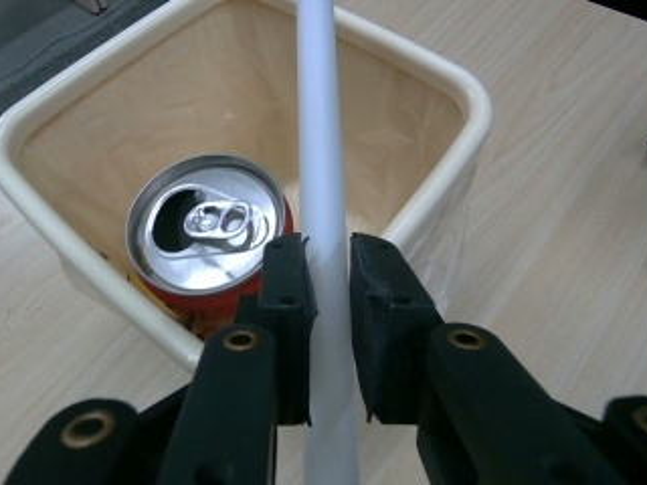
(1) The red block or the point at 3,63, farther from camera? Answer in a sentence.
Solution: I don't see a red block.
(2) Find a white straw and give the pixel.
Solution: 320,152
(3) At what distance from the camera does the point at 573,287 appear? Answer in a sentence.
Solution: From where the picture was taken, the point at 573,287 is about 0.298 m away.
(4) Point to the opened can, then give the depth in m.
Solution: 201,231, 0.142 m
